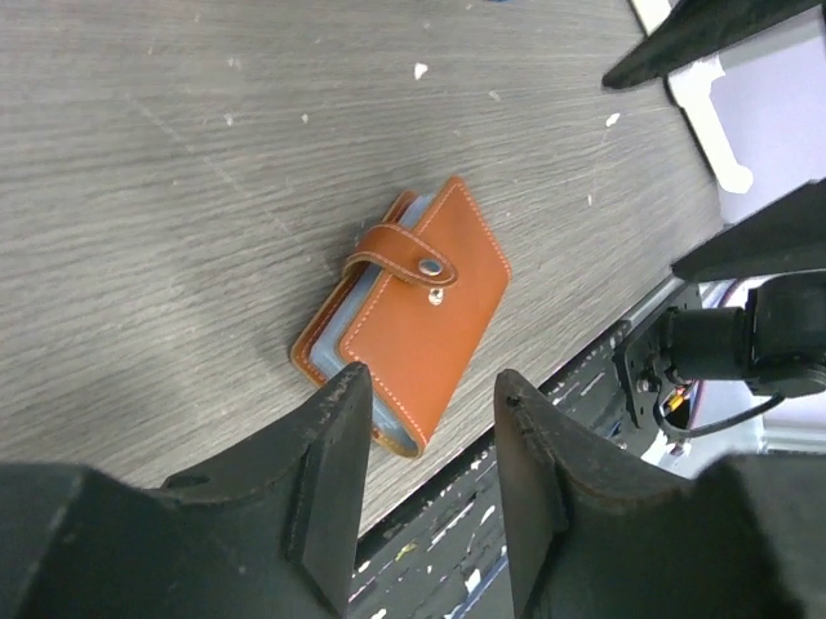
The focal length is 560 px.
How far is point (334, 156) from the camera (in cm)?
23.5
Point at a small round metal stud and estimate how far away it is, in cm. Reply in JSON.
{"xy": [430, 267], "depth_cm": 22.3}
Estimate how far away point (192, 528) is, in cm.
4.5
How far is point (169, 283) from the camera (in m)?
0.18
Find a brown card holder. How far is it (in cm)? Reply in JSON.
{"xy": [418, 323], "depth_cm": 22.4}
